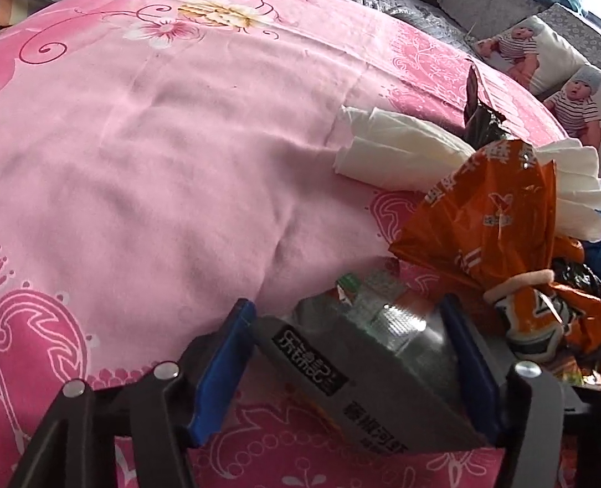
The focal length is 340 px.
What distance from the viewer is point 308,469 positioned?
0.096 meters

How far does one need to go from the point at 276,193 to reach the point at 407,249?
70 mm

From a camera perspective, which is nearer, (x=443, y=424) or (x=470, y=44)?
(x=443, y=424)

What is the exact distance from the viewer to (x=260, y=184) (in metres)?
0.164

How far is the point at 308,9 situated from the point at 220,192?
311 millimetres

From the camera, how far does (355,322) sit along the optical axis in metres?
0.091

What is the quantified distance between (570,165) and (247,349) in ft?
0.621

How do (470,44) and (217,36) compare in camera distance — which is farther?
(470,44)

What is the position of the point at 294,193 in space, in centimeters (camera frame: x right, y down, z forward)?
(-0.3, -2.5, 16.7)

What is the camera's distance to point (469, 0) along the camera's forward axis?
1.403m

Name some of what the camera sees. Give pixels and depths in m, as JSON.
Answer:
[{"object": "orange snack bag", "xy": [489, 223], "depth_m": 0.099}, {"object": "silver wrapper", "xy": [374, 373], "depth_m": 0.086}]

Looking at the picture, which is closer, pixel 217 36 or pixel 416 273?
pixel 416 273

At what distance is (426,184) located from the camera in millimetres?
174

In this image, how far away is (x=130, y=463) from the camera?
0.269ft

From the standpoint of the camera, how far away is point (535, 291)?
90 mm

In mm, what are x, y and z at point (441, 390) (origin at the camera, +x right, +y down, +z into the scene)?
(37, 41, 81)

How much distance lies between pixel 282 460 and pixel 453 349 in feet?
0.216

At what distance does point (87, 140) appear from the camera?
14.6 centimetres
